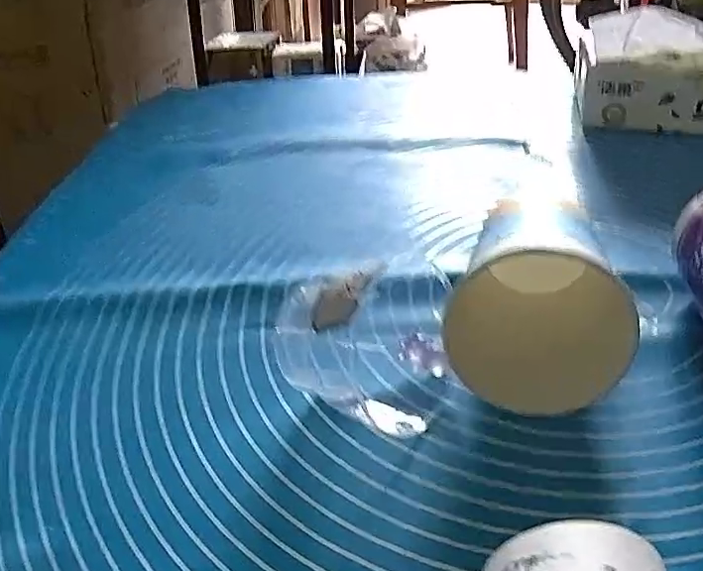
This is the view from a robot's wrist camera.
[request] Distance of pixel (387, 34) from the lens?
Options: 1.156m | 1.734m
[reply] 1.734m
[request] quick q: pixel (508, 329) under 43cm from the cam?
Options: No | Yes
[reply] Yes
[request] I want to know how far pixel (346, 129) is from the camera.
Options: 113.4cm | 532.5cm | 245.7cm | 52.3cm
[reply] 52.3cm
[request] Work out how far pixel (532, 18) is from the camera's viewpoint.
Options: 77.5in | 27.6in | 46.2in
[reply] 77.5in
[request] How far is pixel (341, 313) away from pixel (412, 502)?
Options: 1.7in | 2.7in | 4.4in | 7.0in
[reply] 4.4in
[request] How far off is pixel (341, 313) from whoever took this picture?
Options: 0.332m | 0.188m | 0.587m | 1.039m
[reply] 0.332m
